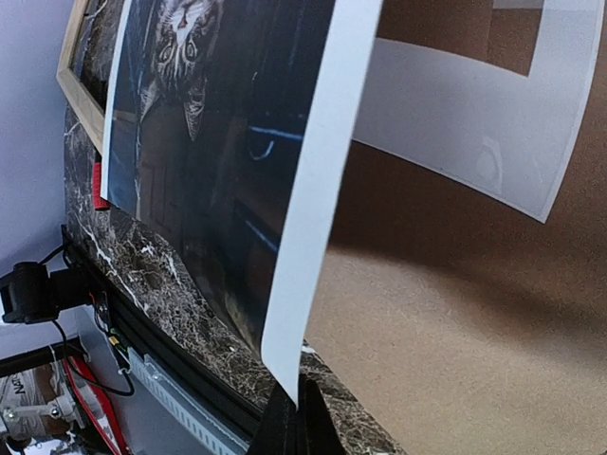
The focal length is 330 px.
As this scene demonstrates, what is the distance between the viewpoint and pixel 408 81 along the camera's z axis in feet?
0.40

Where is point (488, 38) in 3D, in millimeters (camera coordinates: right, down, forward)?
(77, -75, 98)

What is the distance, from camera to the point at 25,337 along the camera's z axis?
0.52 m

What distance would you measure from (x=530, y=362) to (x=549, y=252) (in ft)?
0.16

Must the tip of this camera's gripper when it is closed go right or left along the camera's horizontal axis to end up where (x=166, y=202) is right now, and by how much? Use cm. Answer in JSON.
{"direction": "left", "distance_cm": 8.5}

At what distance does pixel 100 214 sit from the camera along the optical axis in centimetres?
37.9

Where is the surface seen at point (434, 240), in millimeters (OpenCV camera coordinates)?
(59, 5, 128)

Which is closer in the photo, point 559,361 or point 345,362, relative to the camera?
point 559,361

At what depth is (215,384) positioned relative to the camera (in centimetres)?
25.9

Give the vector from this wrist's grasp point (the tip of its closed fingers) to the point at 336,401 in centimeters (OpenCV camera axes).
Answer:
(2.5, 5.3, 8.3)

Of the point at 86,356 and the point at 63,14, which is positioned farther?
the point at 86,356

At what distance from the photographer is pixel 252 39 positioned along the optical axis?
0.13 m

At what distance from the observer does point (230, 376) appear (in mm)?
241

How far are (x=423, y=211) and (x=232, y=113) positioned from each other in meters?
0.10

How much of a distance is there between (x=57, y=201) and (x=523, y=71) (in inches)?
29.29

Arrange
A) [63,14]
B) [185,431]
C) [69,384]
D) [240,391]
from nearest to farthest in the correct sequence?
[240,391] < [185,431] < [63,14] < [69,384]

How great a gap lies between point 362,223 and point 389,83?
65 millimetres

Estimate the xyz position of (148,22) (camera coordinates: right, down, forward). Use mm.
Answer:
(-116, -163, 204)

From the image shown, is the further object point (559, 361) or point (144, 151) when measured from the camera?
point (144, 151)

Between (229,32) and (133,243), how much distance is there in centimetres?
25.1

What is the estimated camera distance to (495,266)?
0.11 metres

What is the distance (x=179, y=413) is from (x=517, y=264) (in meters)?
0.36

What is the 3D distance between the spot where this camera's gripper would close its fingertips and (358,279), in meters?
0.07

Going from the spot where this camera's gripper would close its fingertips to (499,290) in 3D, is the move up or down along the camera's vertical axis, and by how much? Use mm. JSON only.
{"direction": "up", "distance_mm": 27}

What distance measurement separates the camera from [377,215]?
0.14 meters

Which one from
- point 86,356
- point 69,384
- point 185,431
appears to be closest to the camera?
point 185,431

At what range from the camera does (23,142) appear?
0.46 m
